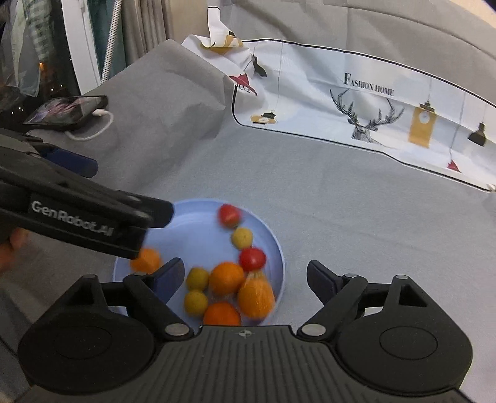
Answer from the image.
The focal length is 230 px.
**Question:** If I flick the phone sideways toward whichever left-or-right border of the image is closest, does it go right or left?
**Answer:** left

**Question:** Which way would a fan aimed from the phone at the red tomato at (228, 214) push the air, right or left as seen by the camera?
**Answer:** right

